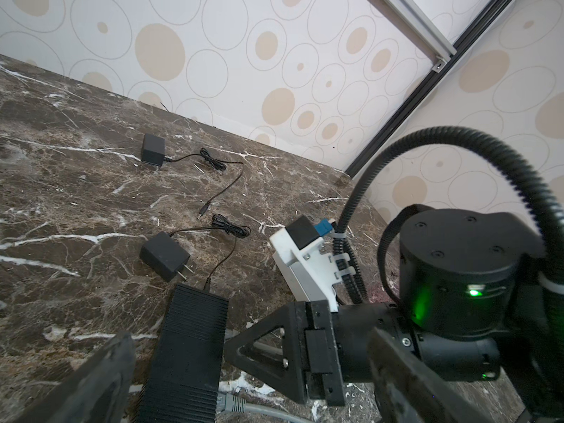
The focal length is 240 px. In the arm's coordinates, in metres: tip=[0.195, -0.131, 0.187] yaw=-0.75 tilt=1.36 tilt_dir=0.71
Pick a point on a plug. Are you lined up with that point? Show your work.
Plug: at (164, 256)
Where the gripper would land if it went straight down: below the image
Error right in the image ≈ -0.028 m
Error up in the image ≈ 0.146 m
Image right, in the arm's axes = (cos(yaw), sin(yaw)) = (cos(-0.75), sin(-0.75)) = (0.732, -0.682)
Image up, in the arm's axes = (-sin(yaw), cos(yaw)) = (0.682, 0.732)
Move = error right · image right + error up · image up = -0.028 · (0.732, -0.682) + 0.146 · (0.682, 0.732) = (0.079, 0.126) m
New position = tip + move = (0.195, -0.131) + (0.079, 0.126) = (0.274, -0.005) m
Distance to move = √(0.079² + 0.126²) = 0.149 m
Lined up (within 0.02 m)? 0.149 ≥ 0.02, so no
